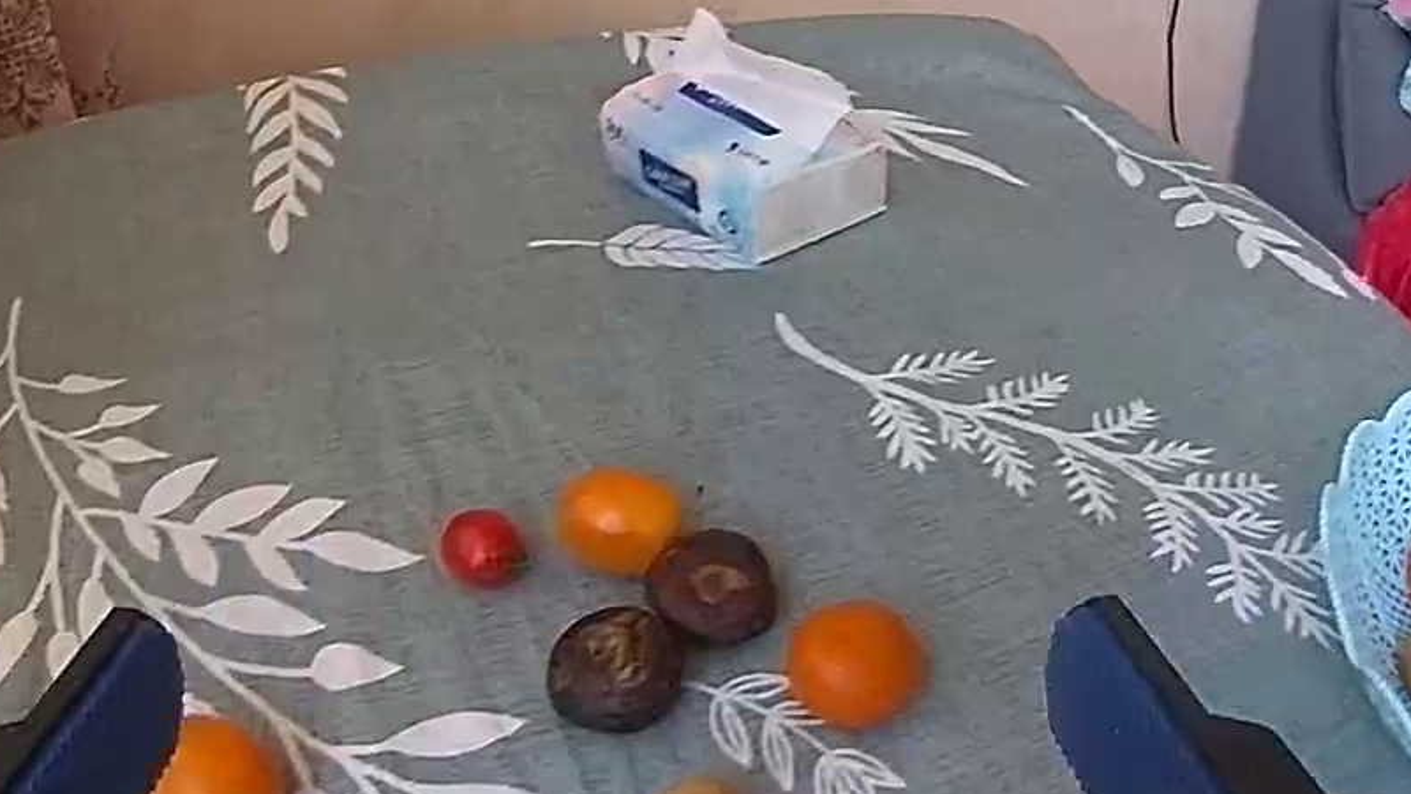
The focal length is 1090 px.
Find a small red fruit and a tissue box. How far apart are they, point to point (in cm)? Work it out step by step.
Small red fruit: pixel (482, 544), depth ≈ 35.3 cm
Tissue box: pixel (688, 147), depth ≈ 53.3 cm
Difference in the image plane ≈ 17.7 cm
Depth difference = 53.3 - 35.3 = 18.0 cm
Distance = √(difference in the image plane² + depth difference²) = √(17.7² + 18.0²) = 25.2 cm
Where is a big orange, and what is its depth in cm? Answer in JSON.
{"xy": [228, 791], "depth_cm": 26.5}
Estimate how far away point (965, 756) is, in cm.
29.4
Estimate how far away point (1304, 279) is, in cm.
47.7
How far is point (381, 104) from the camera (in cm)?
64.2
